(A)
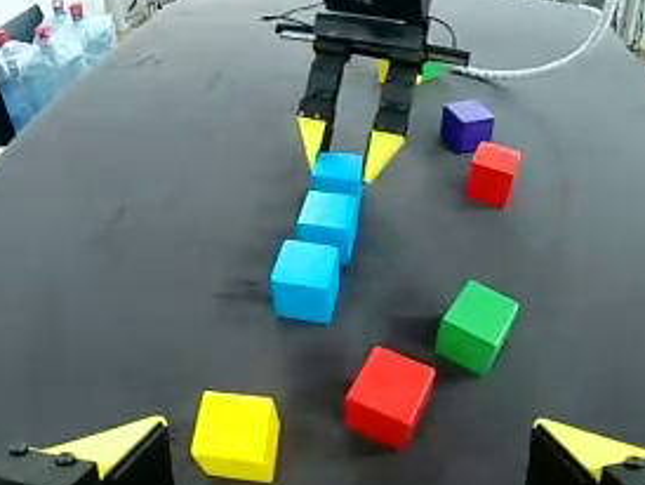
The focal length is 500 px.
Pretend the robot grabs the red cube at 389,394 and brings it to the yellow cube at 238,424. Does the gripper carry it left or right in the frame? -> left
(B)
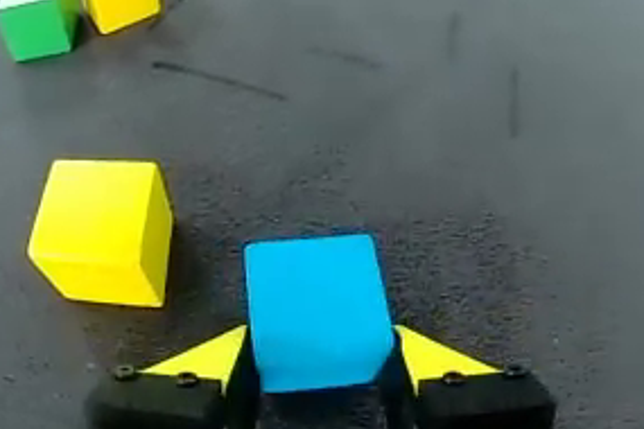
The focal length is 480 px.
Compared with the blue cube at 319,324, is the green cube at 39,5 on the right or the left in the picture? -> left
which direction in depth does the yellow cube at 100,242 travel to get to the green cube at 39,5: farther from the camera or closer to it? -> farther
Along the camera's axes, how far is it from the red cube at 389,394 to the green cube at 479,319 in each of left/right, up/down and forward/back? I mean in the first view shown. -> 4.5 cm to the right, 2.8 cm up, 2.7 cm forward
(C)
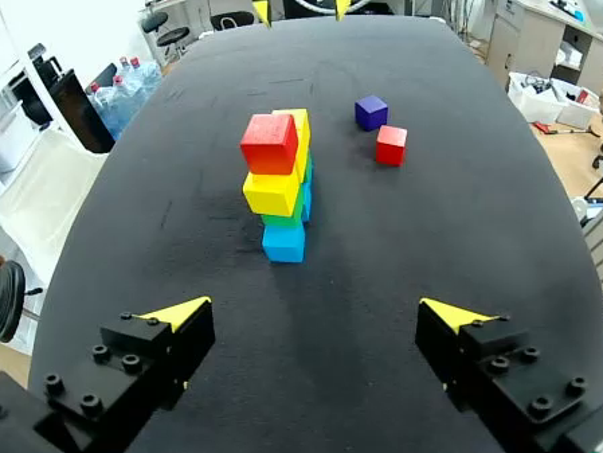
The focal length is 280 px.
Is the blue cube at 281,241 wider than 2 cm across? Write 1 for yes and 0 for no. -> 1
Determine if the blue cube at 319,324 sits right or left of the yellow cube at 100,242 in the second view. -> right
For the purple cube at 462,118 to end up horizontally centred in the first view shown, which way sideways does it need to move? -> left
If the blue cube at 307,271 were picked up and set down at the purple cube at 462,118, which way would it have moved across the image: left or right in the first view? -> right
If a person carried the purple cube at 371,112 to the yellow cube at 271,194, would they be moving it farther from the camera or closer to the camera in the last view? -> closer
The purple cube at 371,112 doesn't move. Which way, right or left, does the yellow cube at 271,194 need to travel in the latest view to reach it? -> right
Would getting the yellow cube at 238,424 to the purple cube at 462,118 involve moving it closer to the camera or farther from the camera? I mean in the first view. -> farther
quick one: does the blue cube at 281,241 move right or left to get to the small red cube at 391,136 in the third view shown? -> right
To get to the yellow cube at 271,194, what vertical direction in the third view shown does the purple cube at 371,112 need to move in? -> down
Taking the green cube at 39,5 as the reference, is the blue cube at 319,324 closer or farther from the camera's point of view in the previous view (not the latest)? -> closer
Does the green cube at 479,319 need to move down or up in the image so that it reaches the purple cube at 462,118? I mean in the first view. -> up
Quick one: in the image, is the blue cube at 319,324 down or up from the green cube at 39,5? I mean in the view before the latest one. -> down
